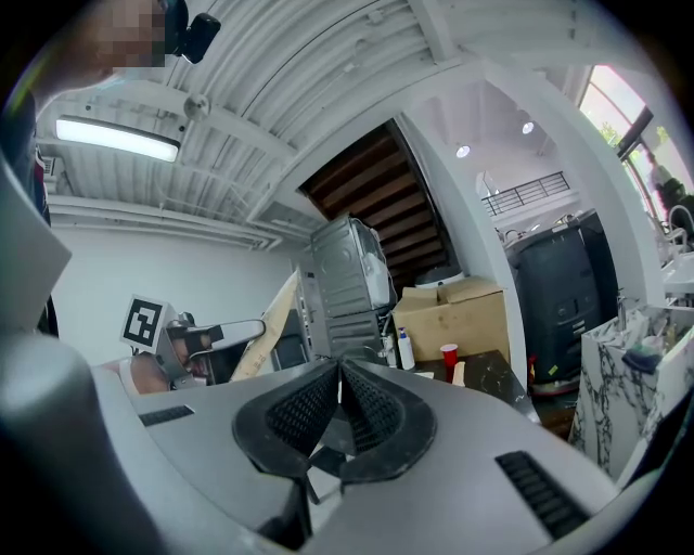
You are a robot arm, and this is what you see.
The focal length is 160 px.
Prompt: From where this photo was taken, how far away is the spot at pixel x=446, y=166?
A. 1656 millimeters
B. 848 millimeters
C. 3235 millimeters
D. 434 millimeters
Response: B

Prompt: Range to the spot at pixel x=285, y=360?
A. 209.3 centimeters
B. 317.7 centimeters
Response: A

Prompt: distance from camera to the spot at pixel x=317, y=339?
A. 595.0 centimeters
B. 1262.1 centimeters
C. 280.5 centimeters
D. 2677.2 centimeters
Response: C

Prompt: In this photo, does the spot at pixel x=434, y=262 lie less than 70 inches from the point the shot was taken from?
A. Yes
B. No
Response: B

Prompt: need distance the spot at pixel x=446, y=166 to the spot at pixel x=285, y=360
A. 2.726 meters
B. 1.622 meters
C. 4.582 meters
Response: A

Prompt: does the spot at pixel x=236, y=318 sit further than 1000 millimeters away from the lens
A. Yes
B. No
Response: A

